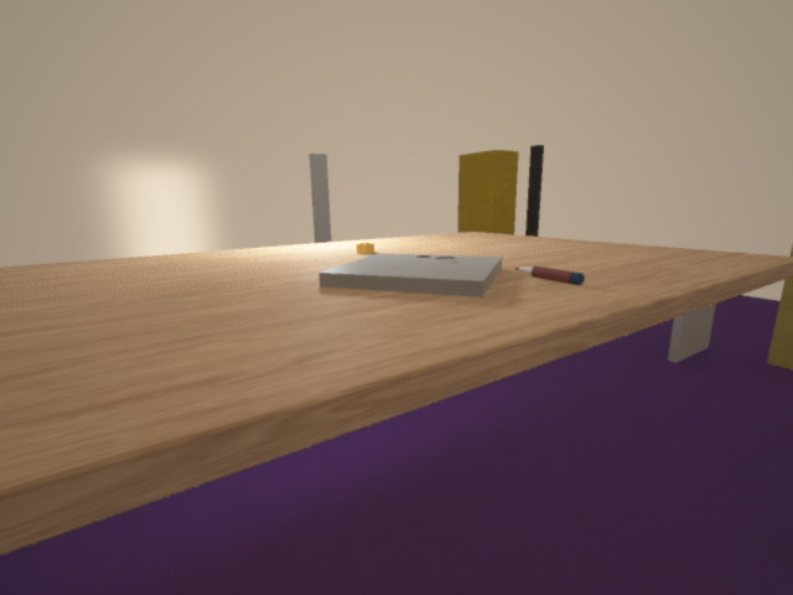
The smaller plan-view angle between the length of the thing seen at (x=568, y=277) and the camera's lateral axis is 58 degrees.
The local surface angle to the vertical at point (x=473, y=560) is 90 degrees.
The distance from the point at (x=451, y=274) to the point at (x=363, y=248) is 39.7 centimeters.
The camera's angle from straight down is 76 degrees.
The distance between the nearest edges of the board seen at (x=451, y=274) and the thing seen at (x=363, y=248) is 14.8 centimeters.
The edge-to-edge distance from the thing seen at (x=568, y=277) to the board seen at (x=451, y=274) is 2.3 centimeters.
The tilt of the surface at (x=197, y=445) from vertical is 1 degree.
